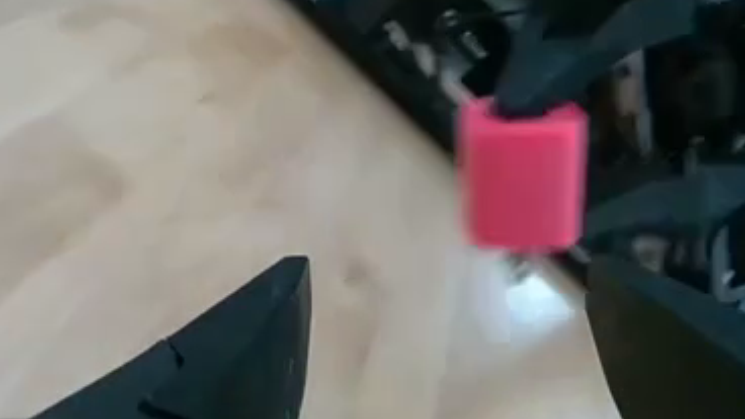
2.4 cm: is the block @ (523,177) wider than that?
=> Yes.
